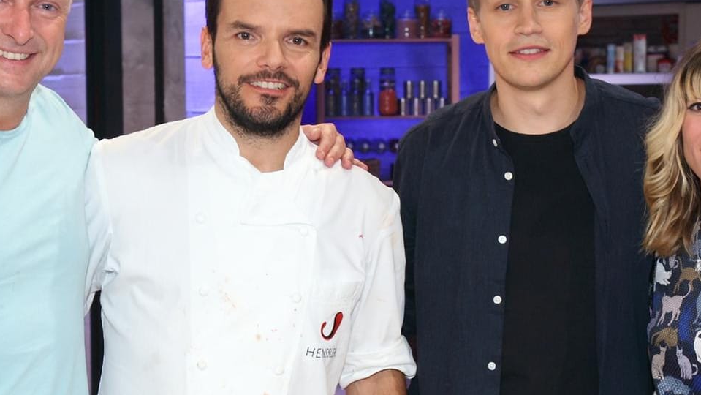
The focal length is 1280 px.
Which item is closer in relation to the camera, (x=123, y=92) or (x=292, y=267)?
(x=292, y=267)

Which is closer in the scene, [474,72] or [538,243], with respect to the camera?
[538,243]

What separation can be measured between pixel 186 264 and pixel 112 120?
3.85 meters

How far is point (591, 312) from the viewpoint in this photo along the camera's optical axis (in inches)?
81.4

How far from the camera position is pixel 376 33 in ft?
27.9

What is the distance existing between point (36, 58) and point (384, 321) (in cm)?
66

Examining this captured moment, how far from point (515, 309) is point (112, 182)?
2.25 ft

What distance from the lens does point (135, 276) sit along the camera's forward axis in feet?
6.04

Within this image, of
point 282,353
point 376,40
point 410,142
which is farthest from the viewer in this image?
point 376,40

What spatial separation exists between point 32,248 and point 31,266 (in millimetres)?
24

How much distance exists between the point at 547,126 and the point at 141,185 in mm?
712

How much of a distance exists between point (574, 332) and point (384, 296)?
12.6 inches

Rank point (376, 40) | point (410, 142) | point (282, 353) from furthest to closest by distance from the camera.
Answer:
point (376, 40) > point (410, 142) > point (282, 353)

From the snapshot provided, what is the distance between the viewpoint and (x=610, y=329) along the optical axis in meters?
2.05

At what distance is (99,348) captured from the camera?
527 cm

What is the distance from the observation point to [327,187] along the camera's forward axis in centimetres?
194

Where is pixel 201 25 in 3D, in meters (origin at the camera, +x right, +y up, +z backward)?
(-0.71, 0.82, -6.12)

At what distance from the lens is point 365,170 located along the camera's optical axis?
2.05 m

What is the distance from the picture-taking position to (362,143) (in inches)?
332

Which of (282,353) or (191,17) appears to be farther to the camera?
(191,17)

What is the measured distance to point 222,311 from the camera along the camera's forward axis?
183 cm

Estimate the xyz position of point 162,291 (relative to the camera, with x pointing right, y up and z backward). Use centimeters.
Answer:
(-27, -13, -183)

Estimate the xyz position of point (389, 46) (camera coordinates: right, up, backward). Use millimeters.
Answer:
(266, 1019, -8753)
